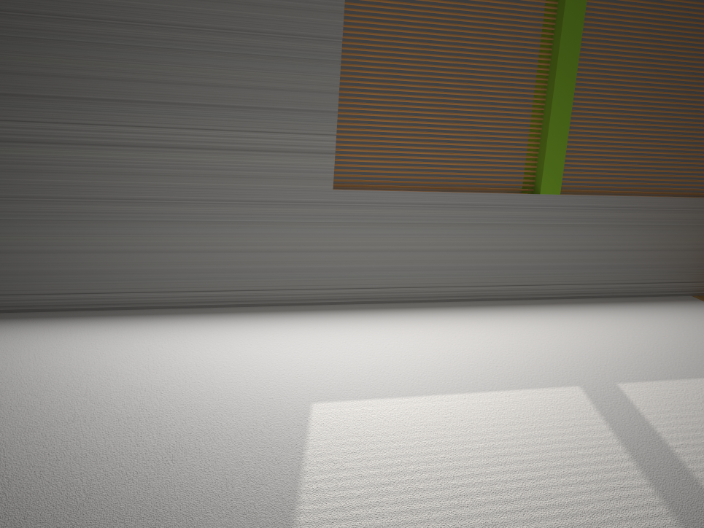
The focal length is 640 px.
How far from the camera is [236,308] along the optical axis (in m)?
3.53

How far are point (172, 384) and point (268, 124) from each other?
140 cm

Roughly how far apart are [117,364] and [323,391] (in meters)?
0.90

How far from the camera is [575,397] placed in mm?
2820

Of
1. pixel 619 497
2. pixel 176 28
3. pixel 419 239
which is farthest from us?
pixel 419 239

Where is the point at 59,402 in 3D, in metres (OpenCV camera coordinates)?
(-1.10, 0.52, 2.48)

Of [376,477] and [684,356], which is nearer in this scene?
[376,477]

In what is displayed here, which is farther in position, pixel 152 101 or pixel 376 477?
pixel 152 101

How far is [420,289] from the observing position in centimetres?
381

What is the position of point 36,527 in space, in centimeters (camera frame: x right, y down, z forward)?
(-87, 73, 184)

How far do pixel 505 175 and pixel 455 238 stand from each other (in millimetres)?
490

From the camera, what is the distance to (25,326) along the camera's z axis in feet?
10.2

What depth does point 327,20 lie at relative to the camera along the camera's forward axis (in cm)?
323

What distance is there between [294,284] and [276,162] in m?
0.69

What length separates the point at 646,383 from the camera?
299cm

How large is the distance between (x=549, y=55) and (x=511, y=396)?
6.70 feet

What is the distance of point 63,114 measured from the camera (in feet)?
10.00

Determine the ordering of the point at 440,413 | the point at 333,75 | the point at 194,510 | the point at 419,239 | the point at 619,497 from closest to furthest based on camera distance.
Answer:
1. the point at 194,510
2. the point at 619,497
3. the point at 440,413
4. the point at 333,75
5. the point at 419,239

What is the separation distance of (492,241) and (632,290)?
1.09 meters

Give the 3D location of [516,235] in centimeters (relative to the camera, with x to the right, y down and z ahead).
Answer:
(98, -17, 387)

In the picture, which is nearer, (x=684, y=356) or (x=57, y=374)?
(x=57, y=374)

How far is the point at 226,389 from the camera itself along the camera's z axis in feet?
8.74

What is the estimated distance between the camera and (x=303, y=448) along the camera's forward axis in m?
2.30
